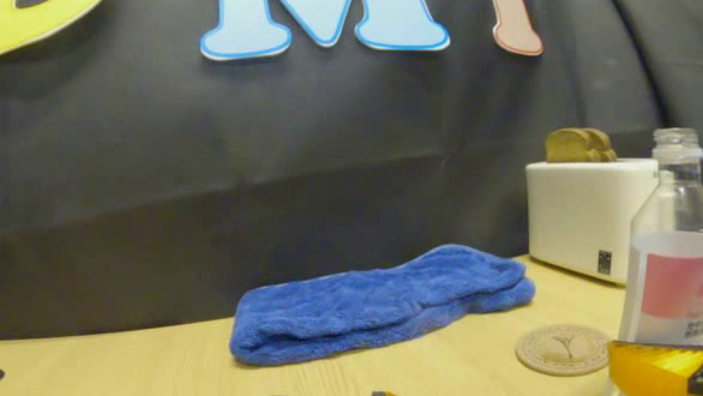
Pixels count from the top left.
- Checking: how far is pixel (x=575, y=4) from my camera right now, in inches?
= 25.7
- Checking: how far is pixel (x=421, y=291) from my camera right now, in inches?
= 17.5
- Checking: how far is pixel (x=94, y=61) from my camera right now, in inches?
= 16.5
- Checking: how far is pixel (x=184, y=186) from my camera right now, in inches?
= 18.5
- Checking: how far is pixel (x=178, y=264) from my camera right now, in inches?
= 18.6
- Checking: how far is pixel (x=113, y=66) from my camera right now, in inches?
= 16.9
